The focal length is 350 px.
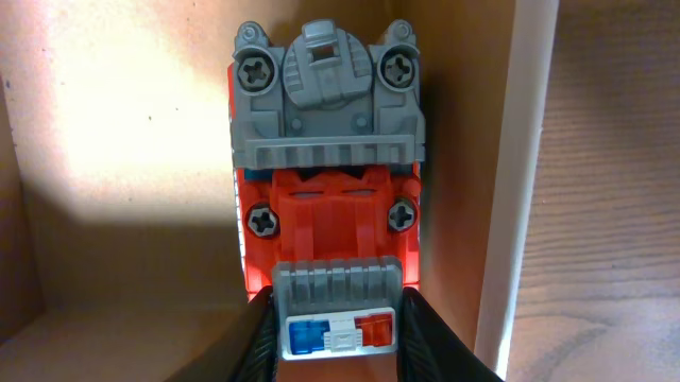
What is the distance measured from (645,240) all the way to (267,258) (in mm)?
224

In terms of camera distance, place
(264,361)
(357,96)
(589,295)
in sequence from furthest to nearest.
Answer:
(589,295)
(357,96)
(264,361)

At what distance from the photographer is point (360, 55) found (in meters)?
0.10

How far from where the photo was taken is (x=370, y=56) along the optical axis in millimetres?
104

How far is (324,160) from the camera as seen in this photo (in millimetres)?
103

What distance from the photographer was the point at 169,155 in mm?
166

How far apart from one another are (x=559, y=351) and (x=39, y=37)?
325 mm

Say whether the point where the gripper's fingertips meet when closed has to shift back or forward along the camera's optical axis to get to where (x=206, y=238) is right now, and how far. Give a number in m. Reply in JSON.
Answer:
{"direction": "forward", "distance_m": 0.082}

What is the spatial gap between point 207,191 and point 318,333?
10.6cm

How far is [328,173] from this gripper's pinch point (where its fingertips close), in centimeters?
4.2

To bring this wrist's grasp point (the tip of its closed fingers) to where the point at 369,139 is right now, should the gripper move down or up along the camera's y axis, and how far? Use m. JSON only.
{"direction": "up", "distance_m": 0.050}

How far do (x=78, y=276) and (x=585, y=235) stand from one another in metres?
0.28

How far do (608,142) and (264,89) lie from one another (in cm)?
19.0

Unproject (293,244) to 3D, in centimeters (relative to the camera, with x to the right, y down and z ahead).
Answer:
(-1.3, 1.7, 10.4)

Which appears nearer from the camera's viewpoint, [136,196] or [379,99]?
[379,99]

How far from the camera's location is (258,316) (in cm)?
8.1

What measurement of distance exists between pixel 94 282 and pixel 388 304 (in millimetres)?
165

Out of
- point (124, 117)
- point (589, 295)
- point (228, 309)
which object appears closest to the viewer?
point (124, 117)

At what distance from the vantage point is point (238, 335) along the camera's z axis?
0.07m

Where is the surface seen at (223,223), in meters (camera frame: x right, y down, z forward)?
(-0.058, 0.017, 0.176)

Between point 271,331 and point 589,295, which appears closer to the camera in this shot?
point 271,331

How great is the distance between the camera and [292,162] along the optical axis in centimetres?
10.2

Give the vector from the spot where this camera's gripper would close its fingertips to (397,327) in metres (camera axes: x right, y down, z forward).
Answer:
(0.017, 0.002, -0.002)

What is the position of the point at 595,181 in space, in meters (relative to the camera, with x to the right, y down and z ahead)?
(0.145, -0.004, 0.191)

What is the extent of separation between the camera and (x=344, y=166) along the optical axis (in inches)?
4.33

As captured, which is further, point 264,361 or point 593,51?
point 593,51

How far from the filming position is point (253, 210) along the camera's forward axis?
0.11 m
